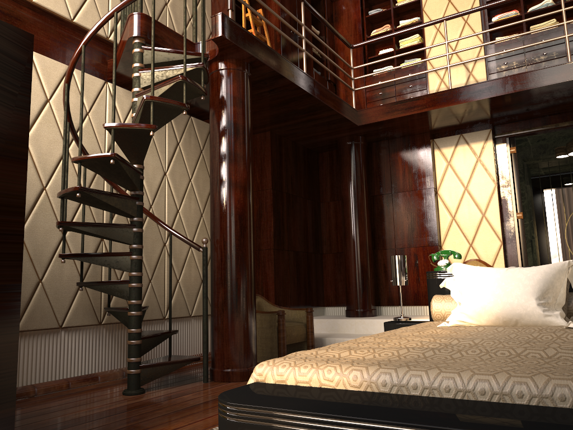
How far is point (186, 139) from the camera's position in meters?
4.35

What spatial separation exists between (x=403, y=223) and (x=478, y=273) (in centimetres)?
312

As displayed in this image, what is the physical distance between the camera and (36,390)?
9.62 ft

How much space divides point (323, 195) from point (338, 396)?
4.82 metres

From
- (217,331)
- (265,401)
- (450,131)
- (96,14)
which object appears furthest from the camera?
(450,131)

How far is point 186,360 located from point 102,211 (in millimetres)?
1224

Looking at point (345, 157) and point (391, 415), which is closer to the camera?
point (391, 415)

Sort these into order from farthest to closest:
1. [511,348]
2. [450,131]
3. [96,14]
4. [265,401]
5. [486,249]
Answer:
1. [450,131]
2. [486,249]
3. [96,14]
4. [511,348]
5. [265,401]

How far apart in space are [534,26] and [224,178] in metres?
3.85

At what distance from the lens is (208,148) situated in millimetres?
4617

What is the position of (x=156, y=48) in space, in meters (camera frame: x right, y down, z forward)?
(-0.85, -1.09, 3.24)

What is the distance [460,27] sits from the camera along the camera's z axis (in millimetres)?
5354

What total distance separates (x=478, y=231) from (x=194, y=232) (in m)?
2.83

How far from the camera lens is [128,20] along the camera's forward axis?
127 inches

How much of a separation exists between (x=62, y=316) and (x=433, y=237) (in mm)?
3587

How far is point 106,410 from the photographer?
251cm

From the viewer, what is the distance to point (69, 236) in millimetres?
3278

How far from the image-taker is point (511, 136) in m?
5.10

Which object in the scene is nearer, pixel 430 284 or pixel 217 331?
pixel 430 284

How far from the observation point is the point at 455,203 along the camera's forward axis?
17.0ft

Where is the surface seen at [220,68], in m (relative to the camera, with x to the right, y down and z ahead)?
(-0.47, -1.04, 3.51)

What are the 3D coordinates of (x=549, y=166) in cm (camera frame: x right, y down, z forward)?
(344, -64, 648)

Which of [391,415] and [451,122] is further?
[451,122]
